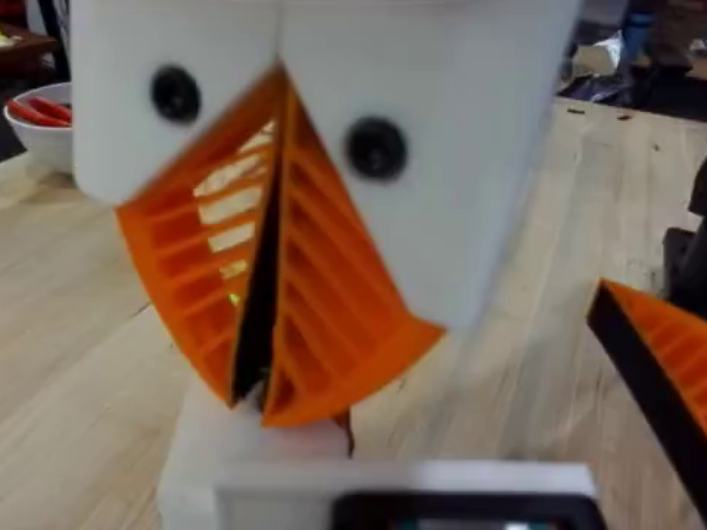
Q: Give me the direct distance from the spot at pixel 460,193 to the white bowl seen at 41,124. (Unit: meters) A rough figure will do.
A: approximately 0.60 m
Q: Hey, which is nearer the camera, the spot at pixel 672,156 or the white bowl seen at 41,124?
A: the white bowl seen at 41,124
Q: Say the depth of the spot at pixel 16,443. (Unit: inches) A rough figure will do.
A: approximately 12 in
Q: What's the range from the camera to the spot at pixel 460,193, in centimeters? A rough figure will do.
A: approximately 10 cm
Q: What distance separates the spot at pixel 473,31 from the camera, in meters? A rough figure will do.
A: approximately 0.08 m
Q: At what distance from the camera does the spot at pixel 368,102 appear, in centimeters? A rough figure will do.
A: approximately 10 cm
